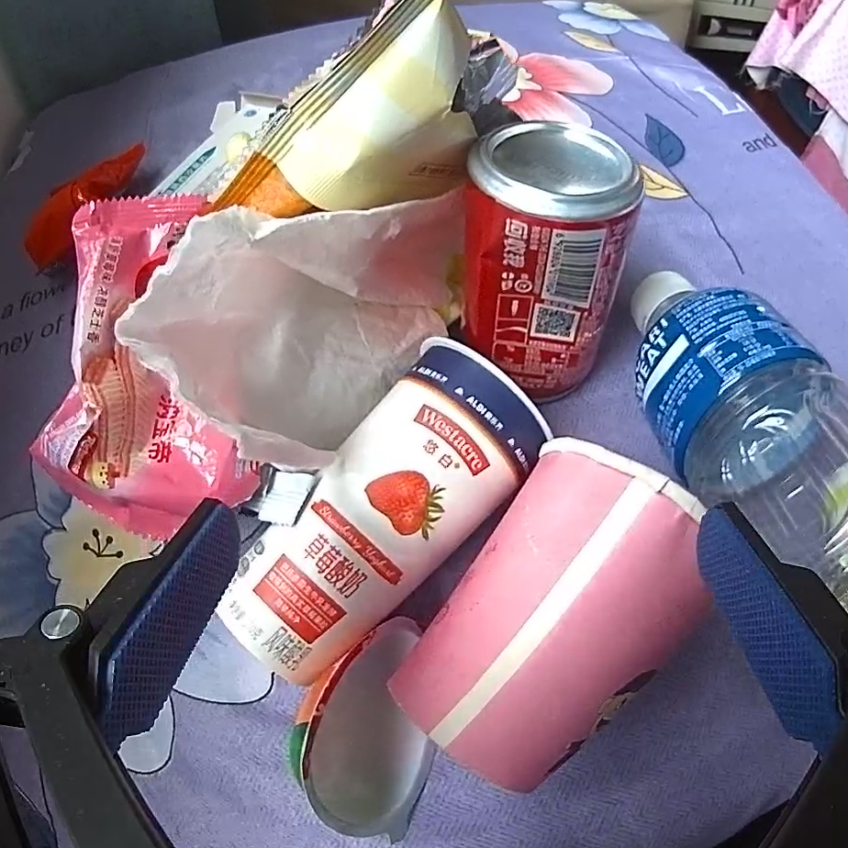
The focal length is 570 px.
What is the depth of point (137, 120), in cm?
36.6
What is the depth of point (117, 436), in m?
0.14
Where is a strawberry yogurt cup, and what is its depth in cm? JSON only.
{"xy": [388, 518], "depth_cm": 15.3}
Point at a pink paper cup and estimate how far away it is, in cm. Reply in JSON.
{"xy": [553, 629], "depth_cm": 12.3}
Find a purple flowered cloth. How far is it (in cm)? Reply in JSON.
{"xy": [709, 188], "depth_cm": 30.8}
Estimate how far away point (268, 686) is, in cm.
16.2
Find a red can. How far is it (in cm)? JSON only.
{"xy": [544, 252], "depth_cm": 16.6}
